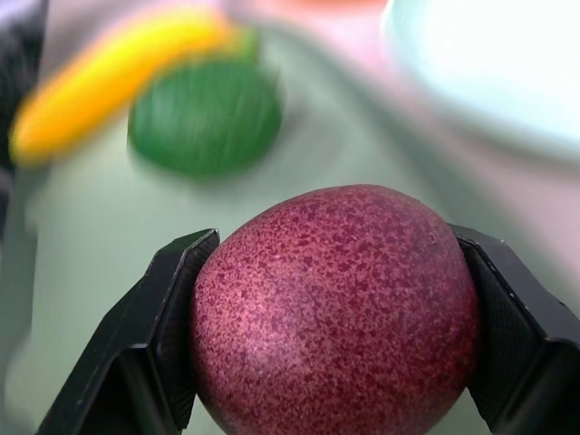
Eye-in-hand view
Estimate the camera's range to the dark-red round fruit at pixel (335, 309). Report lengths in millimetres. Leave out the unit. 60
Pixel (285, 295) — depth? Report lengths in millimetres. Leave out the unit. 62
Need to know the nearer one: pixel (429, 421) or pixel (15, 335). pixel (429, 421)
please estimate depth for pixel (459, 355)
Report lengths in millimetres. Leave out the unit. 63
Say the depth of pixel (295, 253). Report lengths in millimetres. Leave out the unit. 65
I need the actual distance from pixel (429, 421) to pixel (165, 278), not the on-screen one. Report lengths in millimetres. Leave out the unit. 56
